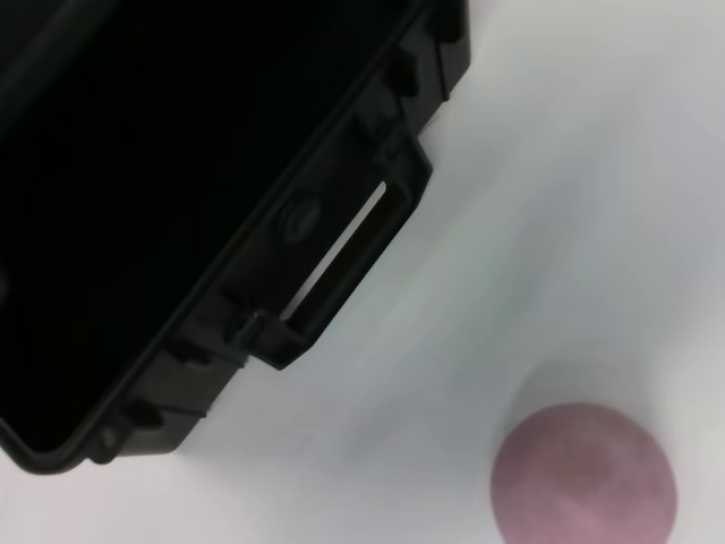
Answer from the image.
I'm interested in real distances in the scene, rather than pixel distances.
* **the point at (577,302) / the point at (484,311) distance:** 3.9 cm
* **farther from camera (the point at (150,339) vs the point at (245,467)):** the point at (245,467)
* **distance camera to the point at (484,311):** 31.2 cm
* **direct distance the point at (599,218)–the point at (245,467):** 19.3 cm
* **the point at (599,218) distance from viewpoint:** 30.9 cm
